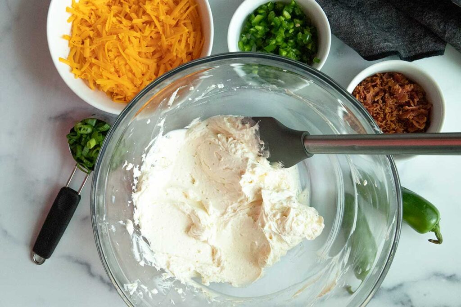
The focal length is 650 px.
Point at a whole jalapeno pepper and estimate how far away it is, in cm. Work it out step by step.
Pixel: (359, 240)
Edge pixels: (350, 194), (364, 279)
Size in pixels = √((364 - 350)² + (279 - 194)²) = 86 px
Real size ≈ 7.2 cm
Distance = focal length · real size / size in pixels = 650 · 7.2 / 86 = 54.4 cm
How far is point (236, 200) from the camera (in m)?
0.556
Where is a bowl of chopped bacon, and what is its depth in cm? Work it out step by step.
Pixel: (399, 97)
Edge pixels: (355, 77), (443, 117)
Size in pixels = √((443 - 355)² + (117 - 77)²) = 97 px
Real size ≈ 8.8 cm
Distance = focal length · real size / size in pixels = 650 · 8.8 / 97 = 59.0 cm
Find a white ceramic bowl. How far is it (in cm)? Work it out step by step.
Pixel: (417, 78)
Edge pixels: (375, 64), (444, 115)
Size in pixels = √((444 - 375)² + (115 - 64)²) = 86 px
Real size ≈ 7.9 cm
Distance = focal length · real size / size in pixels = 650 · 7.9 / 86 = 59.7 cm
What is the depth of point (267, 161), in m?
0.548
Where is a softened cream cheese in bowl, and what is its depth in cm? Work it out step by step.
Pixel: (218, 204)
Edge pixels: (144, 163), (297, 244)
Size in pixels = √((297 - 144)² + (244 - 163)²) = 173 px
Real size ≈ 15.1 cm
Distance = focal length · real size / size in pixels = 650 · 15.1 / 173 = 56.7 cm
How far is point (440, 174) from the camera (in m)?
0.614
